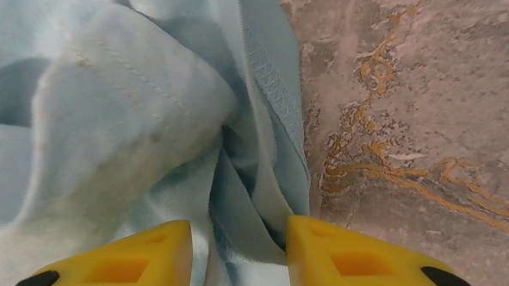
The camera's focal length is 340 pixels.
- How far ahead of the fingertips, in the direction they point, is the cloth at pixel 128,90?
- 10 millimeters from the fingertips.
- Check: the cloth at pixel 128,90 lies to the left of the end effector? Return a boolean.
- True
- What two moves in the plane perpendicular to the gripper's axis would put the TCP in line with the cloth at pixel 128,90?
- You'd move 28 millimeters left and 39 millimeters up.
